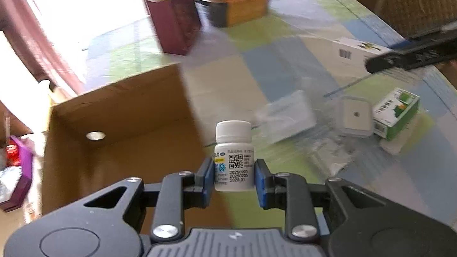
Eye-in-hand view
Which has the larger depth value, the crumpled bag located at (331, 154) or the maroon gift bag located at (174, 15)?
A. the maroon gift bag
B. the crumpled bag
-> A.
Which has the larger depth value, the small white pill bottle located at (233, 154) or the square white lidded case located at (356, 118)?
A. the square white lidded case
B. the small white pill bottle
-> A.
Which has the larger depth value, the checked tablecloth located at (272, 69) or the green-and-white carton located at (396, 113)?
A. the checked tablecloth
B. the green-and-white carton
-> A.
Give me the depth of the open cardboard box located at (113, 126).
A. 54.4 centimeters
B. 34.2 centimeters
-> B.
